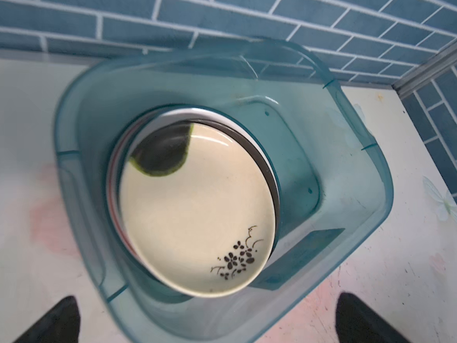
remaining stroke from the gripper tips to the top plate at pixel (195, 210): 14.4 centimeters
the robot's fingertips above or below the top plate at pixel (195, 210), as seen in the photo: below
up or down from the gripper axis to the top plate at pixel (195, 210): down
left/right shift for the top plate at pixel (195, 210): left by 1.2 centimeters
